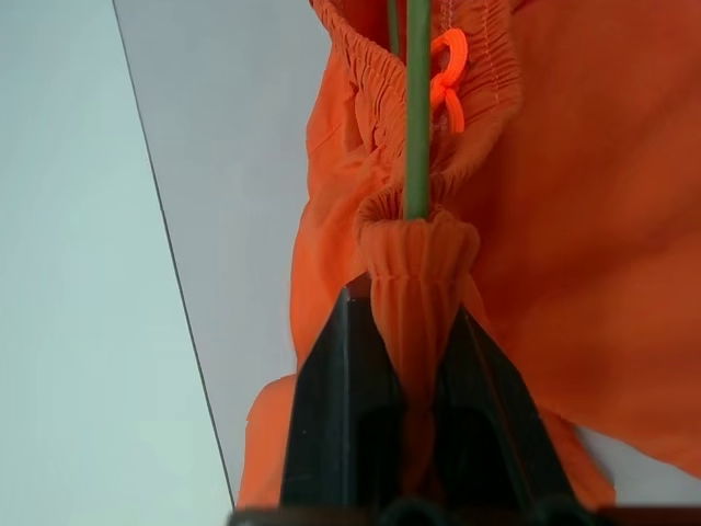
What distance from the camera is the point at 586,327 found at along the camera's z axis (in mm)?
184

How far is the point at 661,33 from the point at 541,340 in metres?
0.135

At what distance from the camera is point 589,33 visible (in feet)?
0.612

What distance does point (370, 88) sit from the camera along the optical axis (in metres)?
0.114

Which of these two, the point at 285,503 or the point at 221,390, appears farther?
the point at 221,390

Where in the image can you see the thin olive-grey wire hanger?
(415, 110)

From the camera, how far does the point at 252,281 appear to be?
0.963ft

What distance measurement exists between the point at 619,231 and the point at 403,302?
0.158 m

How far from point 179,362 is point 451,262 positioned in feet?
1.042

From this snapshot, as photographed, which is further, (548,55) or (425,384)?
(548,55)

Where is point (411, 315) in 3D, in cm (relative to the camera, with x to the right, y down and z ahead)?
(0.9, 0.7, 6.4)

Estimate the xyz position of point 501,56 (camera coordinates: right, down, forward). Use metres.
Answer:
(0.035, -0.049, 0.101)

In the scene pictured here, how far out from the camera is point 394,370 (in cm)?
6.4

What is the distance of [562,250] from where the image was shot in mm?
192

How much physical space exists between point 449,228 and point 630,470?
0.183 m

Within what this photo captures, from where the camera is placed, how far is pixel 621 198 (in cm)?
18.0

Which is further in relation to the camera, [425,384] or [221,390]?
[221,390]

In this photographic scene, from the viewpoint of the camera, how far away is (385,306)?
6.5 centimetres
